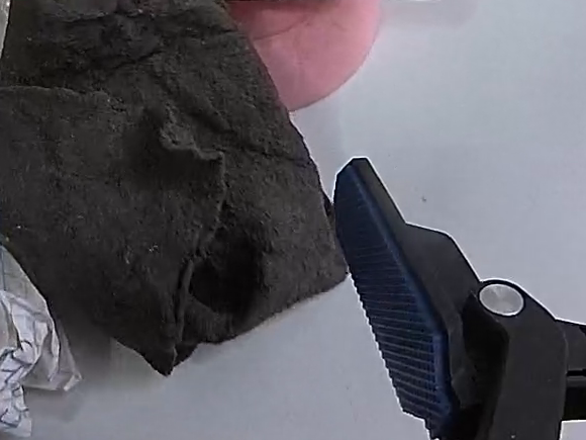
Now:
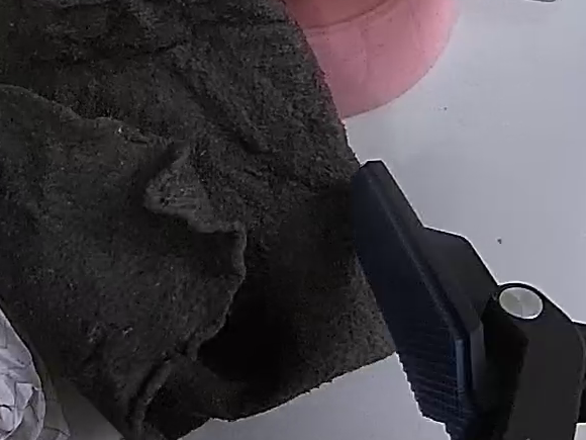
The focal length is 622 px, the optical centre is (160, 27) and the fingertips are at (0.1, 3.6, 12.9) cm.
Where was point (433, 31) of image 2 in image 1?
[358, 37]
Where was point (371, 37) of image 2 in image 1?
[302, 45]
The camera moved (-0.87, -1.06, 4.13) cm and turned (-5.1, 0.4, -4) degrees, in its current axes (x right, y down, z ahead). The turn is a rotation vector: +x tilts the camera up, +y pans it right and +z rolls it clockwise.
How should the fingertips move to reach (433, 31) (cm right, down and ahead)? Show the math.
Match in image 1: (358, 37)
Lens distortion: too large to triangulate
Depth ≈ 14.9 cm
Right of the camera ≈ 7.0 cm
Down from the camera ≈ 0.1 cm
From the fingertips = (right, down, depth) - fingertips = (7.0, 0.1, 14.9) - (0.1, 3.6, 12.9) = (6.9, -3.5, 2.0) cm
Between the fingers? no
